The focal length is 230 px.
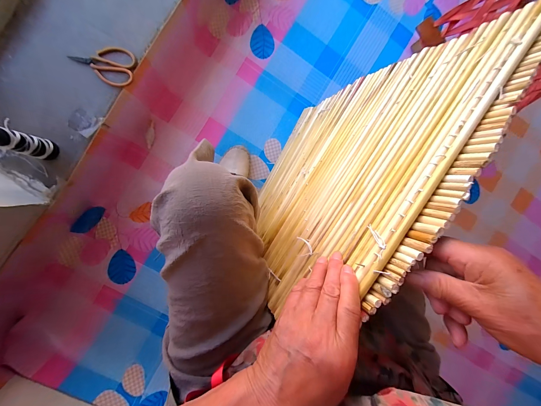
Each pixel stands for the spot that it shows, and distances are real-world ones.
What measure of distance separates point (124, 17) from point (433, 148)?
569 millimetres

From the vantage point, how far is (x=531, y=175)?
0.746 meters

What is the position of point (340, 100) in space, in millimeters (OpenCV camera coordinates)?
(143, -210, 474)

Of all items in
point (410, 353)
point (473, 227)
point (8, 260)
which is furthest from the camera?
point (473, 227)

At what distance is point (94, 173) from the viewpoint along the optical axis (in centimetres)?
51.0

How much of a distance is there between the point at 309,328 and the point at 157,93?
0.603 meters

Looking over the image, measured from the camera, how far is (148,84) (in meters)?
0.514

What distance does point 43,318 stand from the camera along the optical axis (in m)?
0.575

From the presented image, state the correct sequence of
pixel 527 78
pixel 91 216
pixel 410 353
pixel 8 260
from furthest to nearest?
pixel 91 216 > pixel 8 260 > pixel 410 353 > pixel 527 78

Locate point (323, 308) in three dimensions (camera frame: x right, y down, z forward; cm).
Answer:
(4.5, 9.1, 20.0)

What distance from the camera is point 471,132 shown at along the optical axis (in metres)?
0.213

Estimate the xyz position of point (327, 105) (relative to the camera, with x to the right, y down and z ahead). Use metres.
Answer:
(0.129, -0.220, 0.520)

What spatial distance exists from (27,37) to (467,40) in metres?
0.702

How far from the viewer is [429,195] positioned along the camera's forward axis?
8.33 inches

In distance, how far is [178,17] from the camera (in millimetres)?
487

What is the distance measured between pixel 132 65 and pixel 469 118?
54.7 cm

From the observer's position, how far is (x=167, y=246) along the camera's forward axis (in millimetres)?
225

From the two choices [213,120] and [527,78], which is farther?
[213,120]

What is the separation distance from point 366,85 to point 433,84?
154mm

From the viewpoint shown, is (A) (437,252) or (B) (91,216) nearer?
(A) (437,252)

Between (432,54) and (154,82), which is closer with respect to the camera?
(432,54)

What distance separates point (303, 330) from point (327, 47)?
28.75 inches

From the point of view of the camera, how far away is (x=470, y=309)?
6.84 inches
